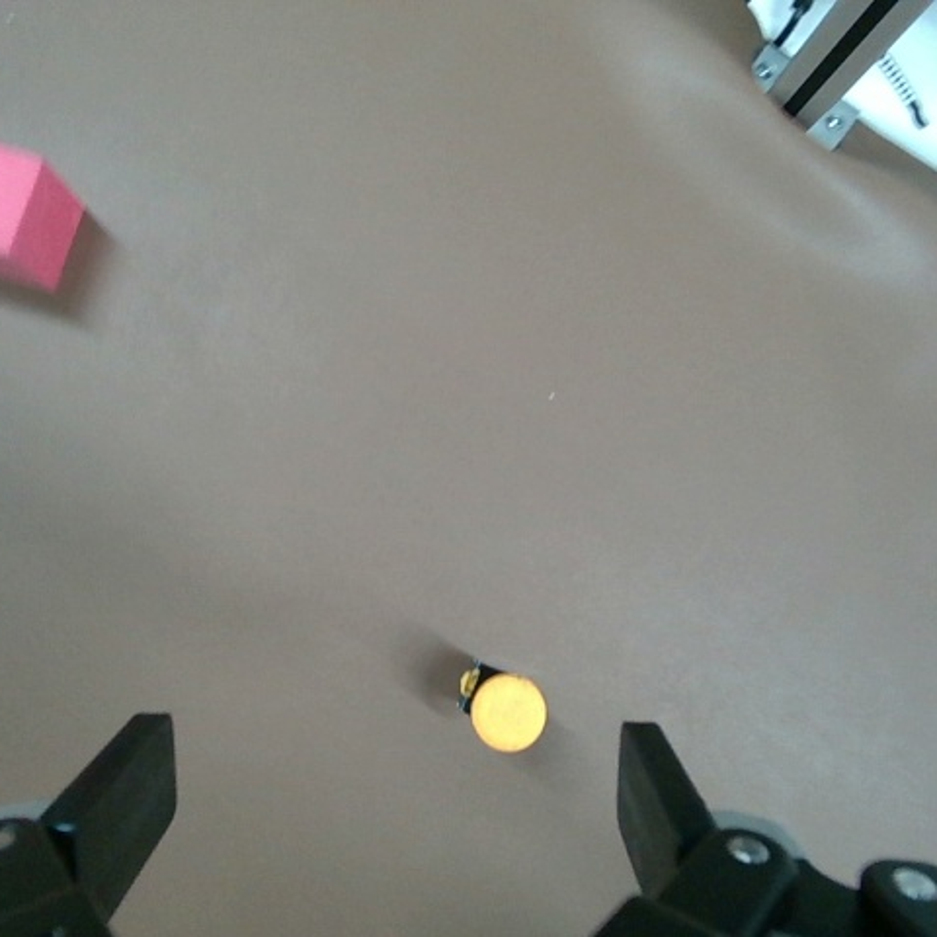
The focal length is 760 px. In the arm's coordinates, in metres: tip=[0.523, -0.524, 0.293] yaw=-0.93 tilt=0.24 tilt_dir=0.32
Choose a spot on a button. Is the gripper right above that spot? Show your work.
Button: pixel (508, 713)
Going straight down, the gripper lands at: (394, 646)
Gap right in the picture ≈ 0.057 m
Gap up in the picture ≈ -0.029 m
Picture right, in the arm's axes = (cos(yaw), sin(yaw)) = (cos(-0.93), sin(-0.93)) = (0.598, -0.802)
Picture up, in the arm's axes = (-sin(yaw), cos(yaw)) = (0.802, 0.598)
Move = gap right * picture right + gap up * picture up = 0.057 * (0.598, -0.802) + (-0.029) * (0.802, 0.598) = (0.011, -0.063) m
Target = tip + move = (0.523, -0.524) + (0.011, -0.063) = (0.534, -0.587) m
Distance to move = sqrt(0.011^2 + (-0.063)^2) = 0.064 m
Lined up (within 0.02 m)? 0.064 >= 0.02, so no
